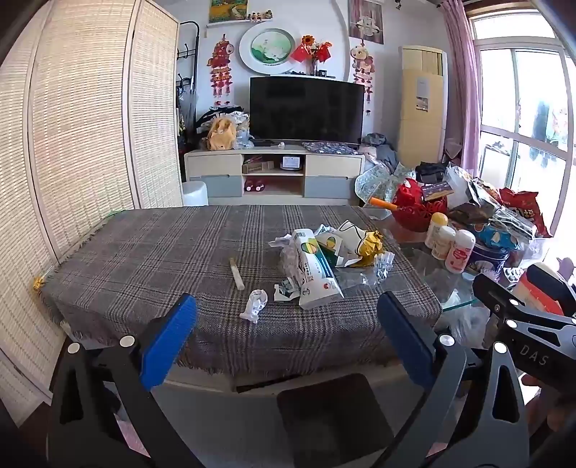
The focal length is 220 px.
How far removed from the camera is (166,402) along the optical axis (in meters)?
0.441

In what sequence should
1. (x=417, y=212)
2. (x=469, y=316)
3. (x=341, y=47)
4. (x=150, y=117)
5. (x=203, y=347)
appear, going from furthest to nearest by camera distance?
(x=341, y=47), (x=150, y=117), (x=417, y=212), (x=469, y=316), (x=203, y=347)

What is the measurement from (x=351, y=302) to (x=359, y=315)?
1.35 inches

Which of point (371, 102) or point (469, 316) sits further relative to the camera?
point (371, 102)

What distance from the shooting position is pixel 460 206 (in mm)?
584

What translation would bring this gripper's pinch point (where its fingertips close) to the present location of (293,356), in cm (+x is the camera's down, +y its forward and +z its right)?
(18.4, 22.0, 0.9)

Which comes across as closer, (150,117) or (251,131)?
(150,117)

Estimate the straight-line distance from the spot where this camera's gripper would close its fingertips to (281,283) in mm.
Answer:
304

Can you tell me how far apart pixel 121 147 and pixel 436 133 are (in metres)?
2.275

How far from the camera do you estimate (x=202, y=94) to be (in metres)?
1.800

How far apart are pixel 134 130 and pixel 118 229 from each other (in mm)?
494

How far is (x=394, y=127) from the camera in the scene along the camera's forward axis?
79.02 inches

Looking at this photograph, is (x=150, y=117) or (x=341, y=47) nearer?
(x=150, y=117)

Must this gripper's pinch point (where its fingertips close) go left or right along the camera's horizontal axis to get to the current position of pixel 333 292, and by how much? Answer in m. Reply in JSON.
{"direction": "right", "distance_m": 0.070}

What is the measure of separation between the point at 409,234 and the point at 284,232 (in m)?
0.398

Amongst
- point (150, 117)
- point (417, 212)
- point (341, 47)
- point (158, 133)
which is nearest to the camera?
point (417, 212)

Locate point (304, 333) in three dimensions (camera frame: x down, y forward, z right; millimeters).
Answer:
(159, 326, 24)

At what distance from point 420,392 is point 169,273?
2.661 feet

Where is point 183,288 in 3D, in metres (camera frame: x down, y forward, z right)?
(0.111, 0.392, -0.208)

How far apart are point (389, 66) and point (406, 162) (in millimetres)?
1117

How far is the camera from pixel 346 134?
1.957 metres

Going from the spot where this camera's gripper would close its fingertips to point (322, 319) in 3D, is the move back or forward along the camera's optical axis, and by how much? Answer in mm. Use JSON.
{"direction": "forward", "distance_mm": 216}

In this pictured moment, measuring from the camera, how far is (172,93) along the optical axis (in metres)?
1.011

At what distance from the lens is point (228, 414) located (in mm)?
452

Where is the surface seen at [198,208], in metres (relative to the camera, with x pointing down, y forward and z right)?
(-0.086, 0.750, -0.323)

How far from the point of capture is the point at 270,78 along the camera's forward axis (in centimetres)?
168.4

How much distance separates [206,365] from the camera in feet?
1.180
